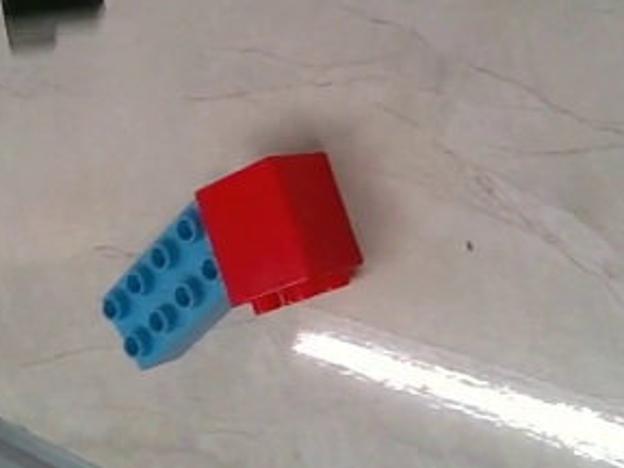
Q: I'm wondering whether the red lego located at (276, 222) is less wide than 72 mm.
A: yes
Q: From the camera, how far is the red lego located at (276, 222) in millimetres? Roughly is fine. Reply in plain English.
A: The z-distance from the camera to the red lego located at (276, 222) is 250 mm.
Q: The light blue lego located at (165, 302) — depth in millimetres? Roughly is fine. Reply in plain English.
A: The image puts the light blue lego located at (165, 302) at a depth of 296 mm.
